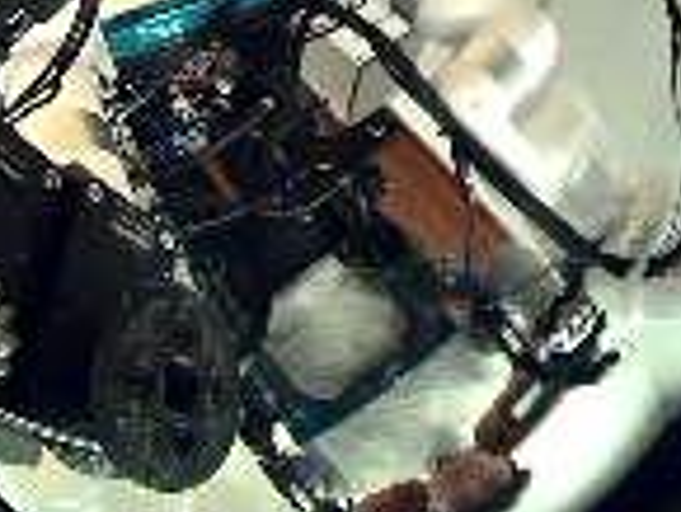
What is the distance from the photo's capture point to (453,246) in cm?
164.8

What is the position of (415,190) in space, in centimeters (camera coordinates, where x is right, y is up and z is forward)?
(32.4, 25.9, 167.9)

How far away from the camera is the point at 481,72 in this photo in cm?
35.3

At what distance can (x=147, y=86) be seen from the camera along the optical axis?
1.337 ft

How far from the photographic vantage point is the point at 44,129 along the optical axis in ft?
0.68

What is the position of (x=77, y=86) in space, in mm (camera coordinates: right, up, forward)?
(-226, 121, 238)

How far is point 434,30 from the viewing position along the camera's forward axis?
1.264 feet

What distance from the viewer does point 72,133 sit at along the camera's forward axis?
22.0 cm

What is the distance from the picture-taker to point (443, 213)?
1653 millimetres

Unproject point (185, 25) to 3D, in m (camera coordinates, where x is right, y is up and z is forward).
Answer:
(-0.179, 0.258, 0.341)

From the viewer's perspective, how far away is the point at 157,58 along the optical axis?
0.37m

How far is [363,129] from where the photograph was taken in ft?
1.18
